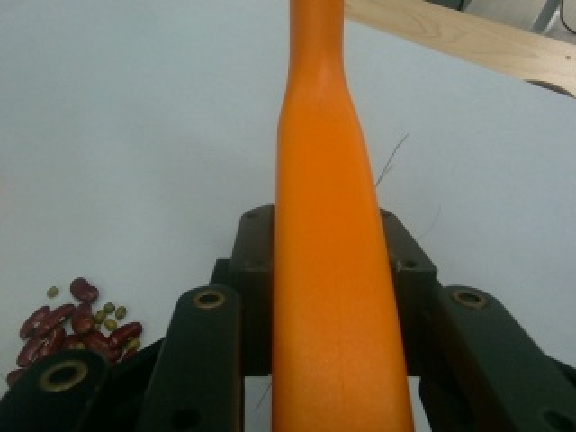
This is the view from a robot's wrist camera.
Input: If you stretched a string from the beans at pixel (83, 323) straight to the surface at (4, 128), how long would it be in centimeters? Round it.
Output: 15 cm
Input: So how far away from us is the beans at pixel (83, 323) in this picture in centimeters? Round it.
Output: 15 cm
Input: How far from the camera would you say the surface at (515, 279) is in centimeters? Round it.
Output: 17 cm
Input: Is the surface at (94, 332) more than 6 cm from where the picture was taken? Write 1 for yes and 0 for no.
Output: 1
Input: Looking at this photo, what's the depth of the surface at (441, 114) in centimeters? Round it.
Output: 23 cm
